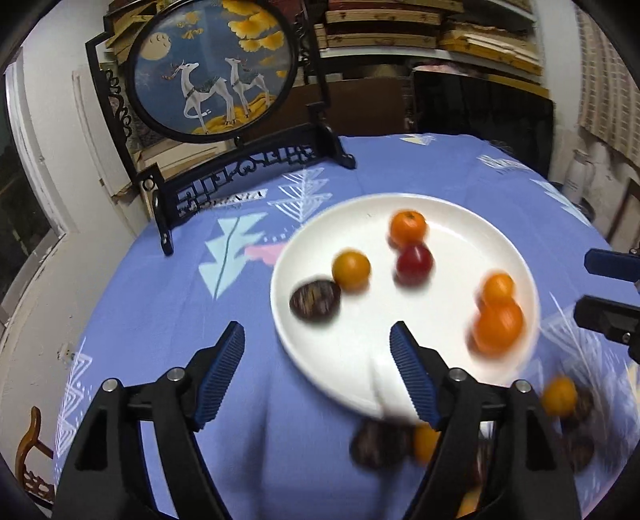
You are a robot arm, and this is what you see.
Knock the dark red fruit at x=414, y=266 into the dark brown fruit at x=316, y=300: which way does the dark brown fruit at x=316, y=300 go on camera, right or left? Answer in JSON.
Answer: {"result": "left"}
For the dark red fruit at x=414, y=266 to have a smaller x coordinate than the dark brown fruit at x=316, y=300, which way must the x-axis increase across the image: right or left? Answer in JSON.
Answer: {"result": "left"}
